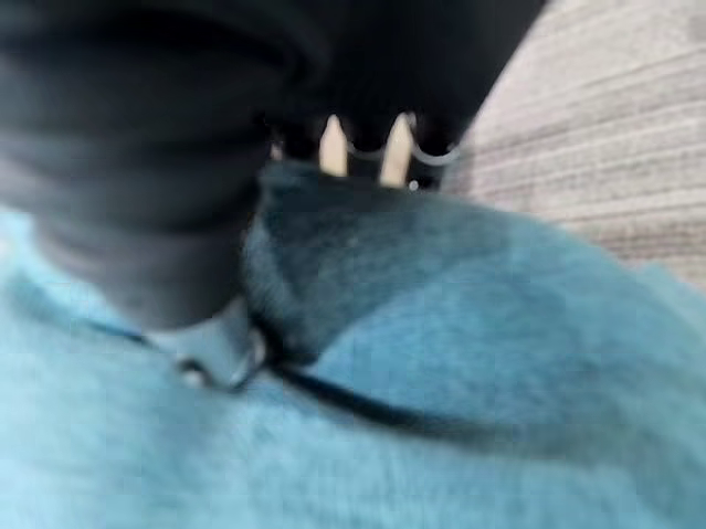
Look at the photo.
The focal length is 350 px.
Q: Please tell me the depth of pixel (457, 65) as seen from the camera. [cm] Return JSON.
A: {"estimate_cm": 7.4}
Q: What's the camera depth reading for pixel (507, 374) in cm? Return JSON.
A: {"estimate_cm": 8.7}
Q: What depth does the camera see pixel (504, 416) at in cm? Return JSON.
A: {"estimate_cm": 8.3}
